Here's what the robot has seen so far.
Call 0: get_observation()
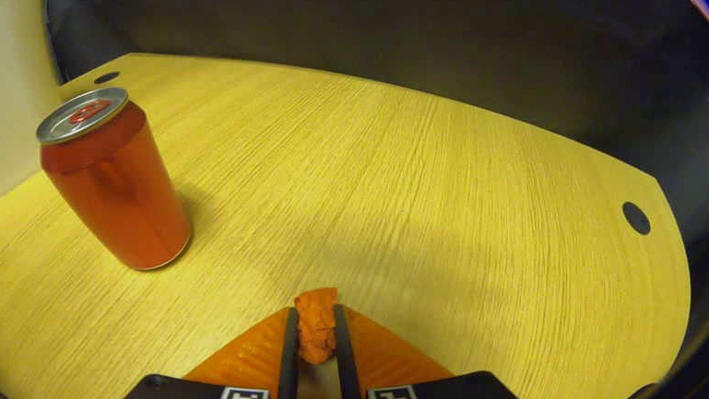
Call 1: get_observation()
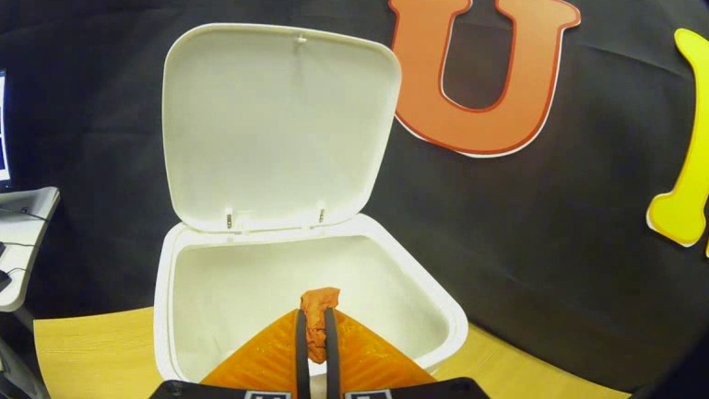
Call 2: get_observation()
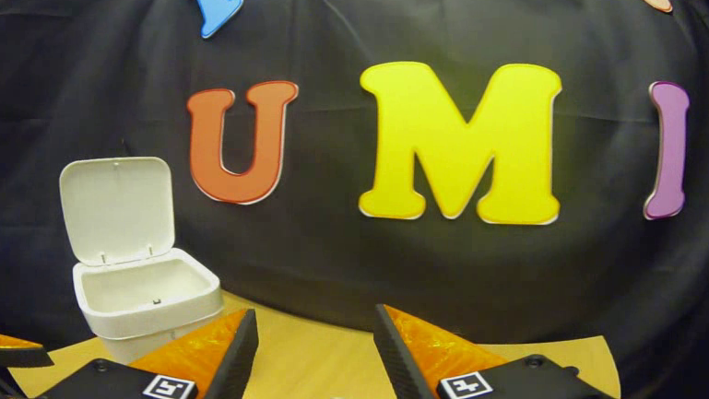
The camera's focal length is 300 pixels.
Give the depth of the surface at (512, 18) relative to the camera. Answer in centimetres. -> 40.5
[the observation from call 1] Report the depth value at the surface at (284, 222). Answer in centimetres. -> 29.1
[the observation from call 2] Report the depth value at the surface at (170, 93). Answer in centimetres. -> 67.7
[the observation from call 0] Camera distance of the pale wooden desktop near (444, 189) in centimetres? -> 24.0
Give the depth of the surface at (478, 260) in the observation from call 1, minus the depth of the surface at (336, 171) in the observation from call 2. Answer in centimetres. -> -11.4
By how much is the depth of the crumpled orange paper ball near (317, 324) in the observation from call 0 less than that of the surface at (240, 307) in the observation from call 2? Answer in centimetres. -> 57.1
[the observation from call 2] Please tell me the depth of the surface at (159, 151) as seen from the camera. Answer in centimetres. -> 70.7
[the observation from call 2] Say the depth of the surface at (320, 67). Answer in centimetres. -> 53.8
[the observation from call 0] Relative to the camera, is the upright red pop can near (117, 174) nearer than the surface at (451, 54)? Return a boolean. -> True
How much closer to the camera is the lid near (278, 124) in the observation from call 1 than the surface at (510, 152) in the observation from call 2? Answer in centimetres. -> 21.6
